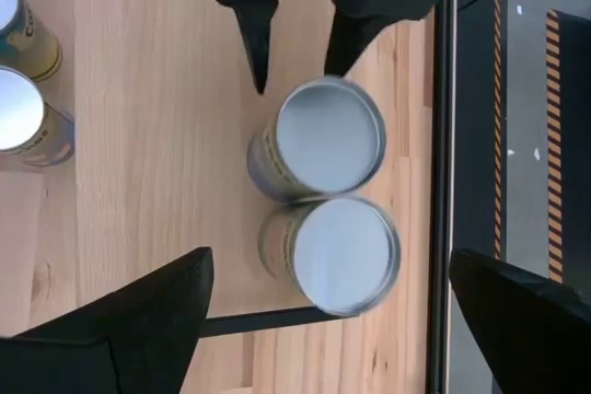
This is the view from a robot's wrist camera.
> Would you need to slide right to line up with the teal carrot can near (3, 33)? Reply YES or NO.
NO.
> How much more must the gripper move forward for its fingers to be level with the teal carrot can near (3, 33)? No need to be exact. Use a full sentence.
Measured along the approach axis, the fingertips are short of the teal carrot can near (3, 33) by 21 cm.
